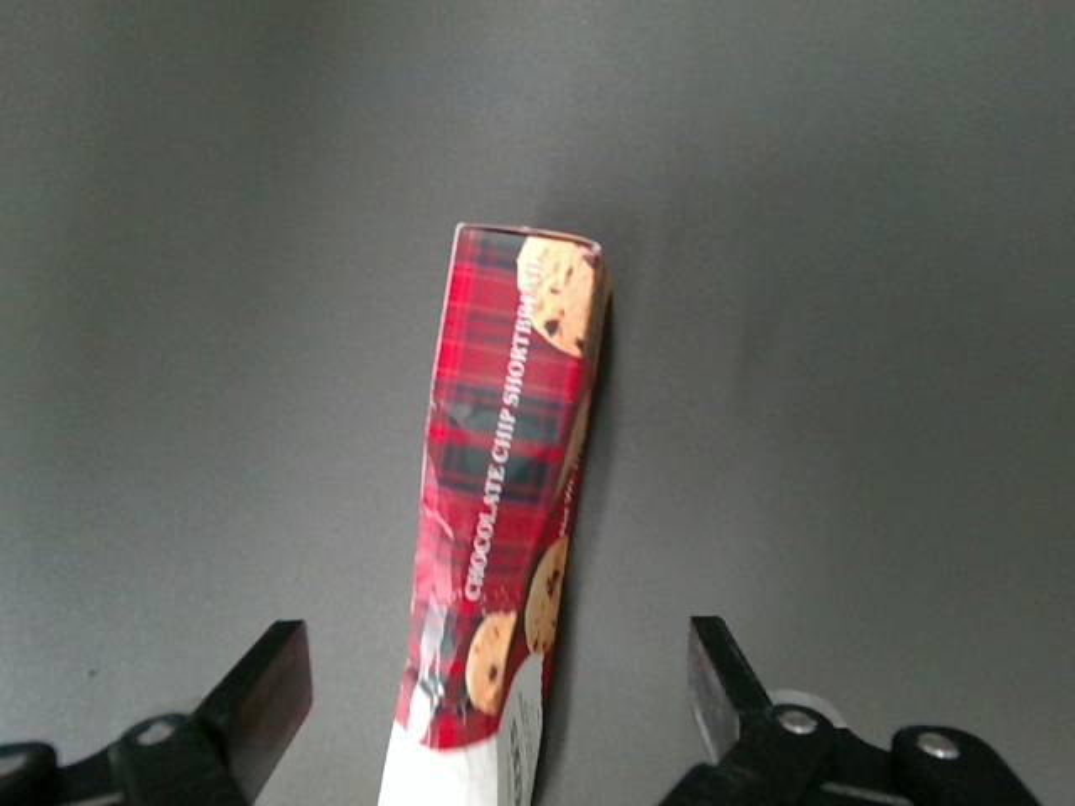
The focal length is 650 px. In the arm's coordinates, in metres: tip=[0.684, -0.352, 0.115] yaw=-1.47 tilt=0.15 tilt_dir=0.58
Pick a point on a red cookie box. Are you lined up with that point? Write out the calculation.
Red cookie box: pixel (504, 504)
Spot straight below the gripper: (502, 599)
Error right in the picture ≈ 0.001 m
Error up in the picture ≈ 0.026 m
Picture right, in the arm's axes = (cos(yaw), sin(yaw)) = (cos(-1.47), sin(-1.47)) = (0.101, -0.995)
Picture up, in the arm's axes = (-sin(yaw), cos(yaw)) = (0.995, 0.101)
Move = error right × picture right + error up × picture up = 0.001 × (0.101, -0.995) + 0.026 × (0.995, 0.101) = (0.026, 0.002) m
Target = tip + move = (0.684, -0.352) + (0.026, 0.002) = (0.710, -0.350) m
Distance to move = √(0.026² + 0.002²) = 0.026 m
Lined up (within 0.02 m)? 0.026 ≥ 0.02, so no
